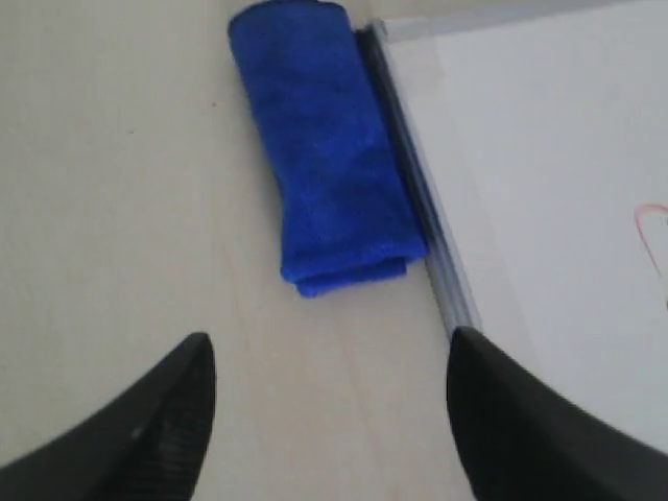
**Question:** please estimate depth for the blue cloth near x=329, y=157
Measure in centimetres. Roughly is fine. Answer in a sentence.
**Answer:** Measured from the camera, the blue cloth near x=329, y=157 is 24 cm away.

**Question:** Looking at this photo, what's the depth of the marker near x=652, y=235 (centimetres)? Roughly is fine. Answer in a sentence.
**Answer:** Measured from the camera, the marker near x=652, y=235 is 31 cm away.

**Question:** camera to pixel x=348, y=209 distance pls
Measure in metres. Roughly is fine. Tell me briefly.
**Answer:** Pixel x=348, y=209 lies at roughly 0.24 m from the camera.

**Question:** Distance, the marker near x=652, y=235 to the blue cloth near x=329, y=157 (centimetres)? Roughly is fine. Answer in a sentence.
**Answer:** Going straight from the marker near x=652, y=235 to the blue cloth near x=329, y=157 covers 20 cm.

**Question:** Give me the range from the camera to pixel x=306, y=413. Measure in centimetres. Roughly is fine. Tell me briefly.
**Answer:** Pixel x=306, y=413 lies at roughly 25 cm from the camera.

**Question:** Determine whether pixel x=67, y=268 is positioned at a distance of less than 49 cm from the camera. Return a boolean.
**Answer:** True

